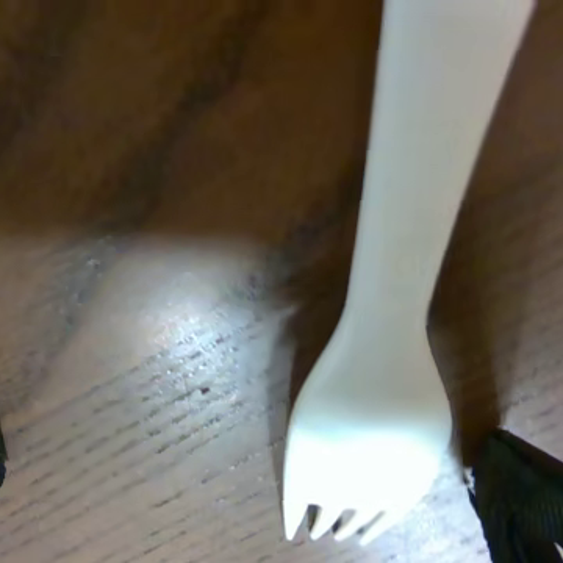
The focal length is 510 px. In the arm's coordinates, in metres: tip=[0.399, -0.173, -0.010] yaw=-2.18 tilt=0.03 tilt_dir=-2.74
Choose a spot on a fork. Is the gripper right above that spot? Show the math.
Fork: pixel (371, 421)
Going straight down, the gripper lands at: (231, 451)
Error right in the picture ≈ 0.024 m
Error up in the picture ≈ 0.015 m
Picture right, in the arm's axes = (cos(yaw), sin(yaw)) = (cos(-2.18), sin(-2.18)) = (-0.572, -0.820)
Picture up, in the arm's axes = (-sin(yaw), cos(yaw)) = (0.820, -0.572)
Move = error right · picture right + error up · picture up = 0.024 · (-0.572, -0.820) + 0.015 · (0.820, -0.572) = (-0.001, -0.028) m
Target = tip + move = (0.399, -0.173) + (-0.001, -0.028) = (0.398, -0.201) m
Distance to move = √((-0.001)² + (-0.028)²) = 0.028 m
Lined up (within 0.02 m)? 0.028 ≥ 0.02, so no
